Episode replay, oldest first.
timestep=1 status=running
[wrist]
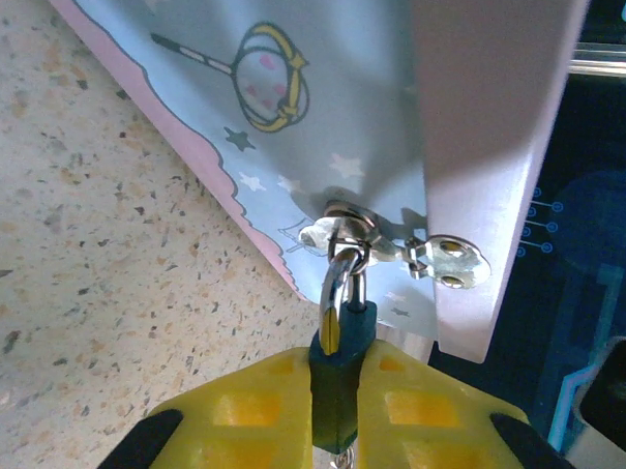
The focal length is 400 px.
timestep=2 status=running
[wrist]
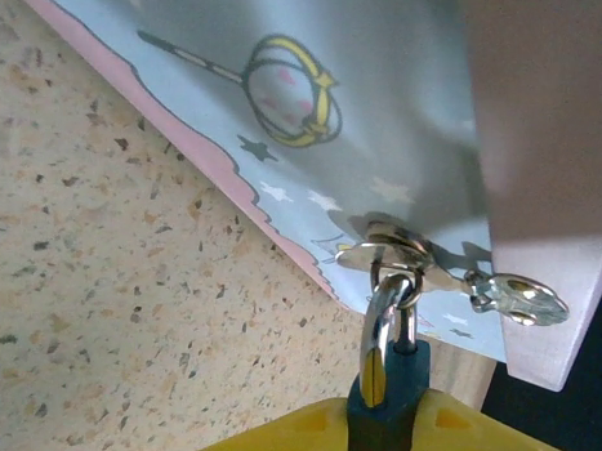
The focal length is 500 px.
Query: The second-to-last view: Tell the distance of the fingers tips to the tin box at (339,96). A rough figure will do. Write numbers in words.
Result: six centimetres
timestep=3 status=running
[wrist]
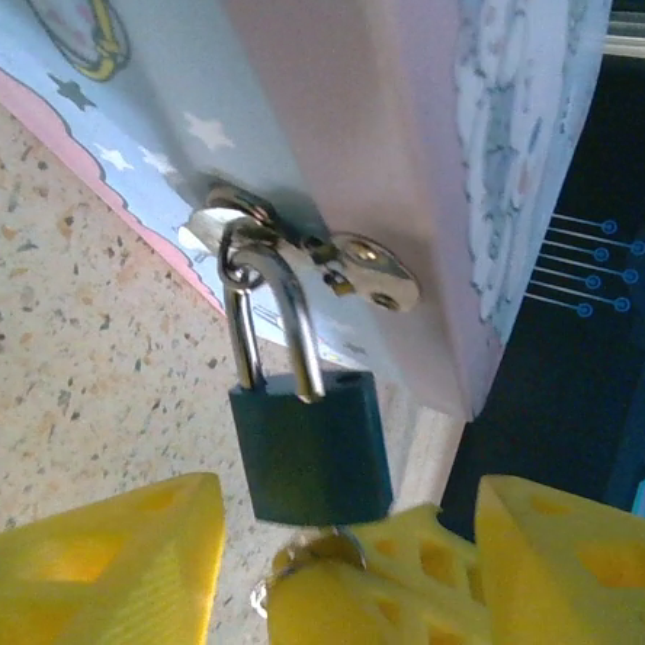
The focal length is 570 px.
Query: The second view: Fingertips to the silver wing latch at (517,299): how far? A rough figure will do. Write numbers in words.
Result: three centimetres
